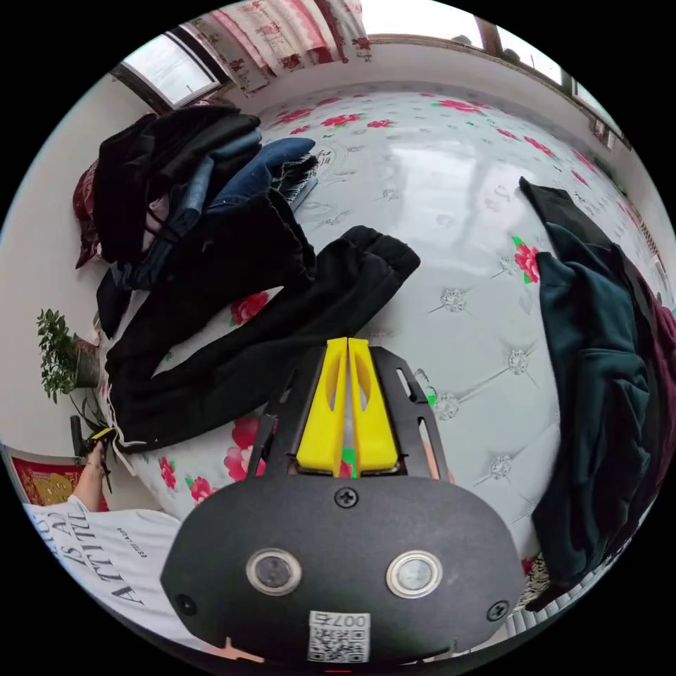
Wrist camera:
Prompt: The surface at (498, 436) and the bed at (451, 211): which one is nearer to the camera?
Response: surface at (498, 436)

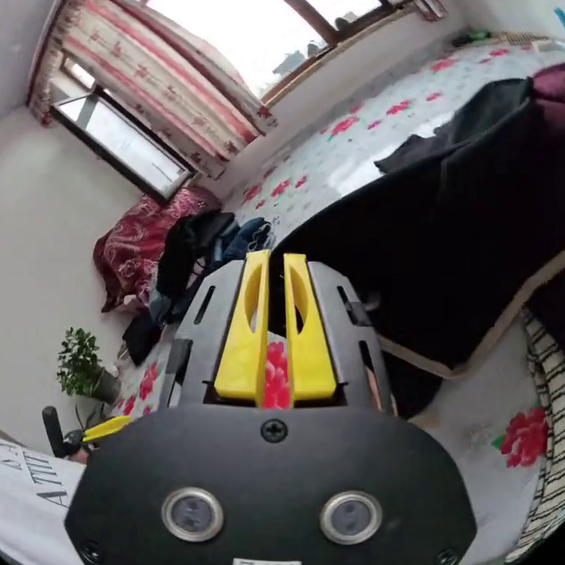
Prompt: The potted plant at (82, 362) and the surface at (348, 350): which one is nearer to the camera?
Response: surface at (348, 350)

